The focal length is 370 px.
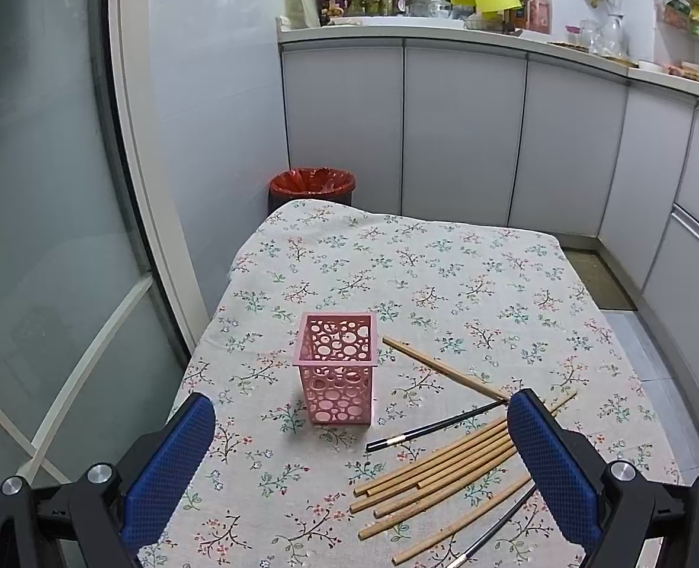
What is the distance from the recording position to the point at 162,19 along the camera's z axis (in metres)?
0.449

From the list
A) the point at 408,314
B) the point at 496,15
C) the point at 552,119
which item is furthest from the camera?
the point at 496,15

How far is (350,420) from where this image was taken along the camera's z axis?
1.222 feet

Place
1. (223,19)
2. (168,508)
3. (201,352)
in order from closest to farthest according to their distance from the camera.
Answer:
(168,508)
(201,352)
(223,19)

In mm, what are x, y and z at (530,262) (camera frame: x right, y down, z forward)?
(335, -42, 620)

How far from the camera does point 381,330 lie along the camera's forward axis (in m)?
0.498

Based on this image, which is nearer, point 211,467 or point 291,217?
point 211,467

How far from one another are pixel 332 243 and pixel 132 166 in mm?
413

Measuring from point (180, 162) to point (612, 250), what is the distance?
138.1 cm

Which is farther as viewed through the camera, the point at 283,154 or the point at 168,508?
the point at 283,154

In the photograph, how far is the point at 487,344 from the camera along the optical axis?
0.465 m

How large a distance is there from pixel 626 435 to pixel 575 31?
1.721 meters

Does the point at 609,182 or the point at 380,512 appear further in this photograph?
the point at 609,182

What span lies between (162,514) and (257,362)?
15.58 inches

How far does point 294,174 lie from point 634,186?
3.776 ft

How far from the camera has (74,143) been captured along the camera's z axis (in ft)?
0.845

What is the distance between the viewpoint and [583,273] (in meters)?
1.133

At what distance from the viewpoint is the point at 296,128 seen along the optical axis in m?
1.158

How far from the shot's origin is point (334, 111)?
111.0cm

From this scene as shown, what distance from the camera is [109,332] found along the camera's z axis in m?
0.313

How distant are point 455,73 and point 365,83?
28.8 centimetres

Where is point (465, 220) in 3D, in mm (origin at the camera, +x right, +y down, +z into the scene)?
(418, -232, 1266)

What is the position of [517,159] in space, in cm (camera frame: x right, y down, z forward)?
(56.8, -43.1, 110.0)
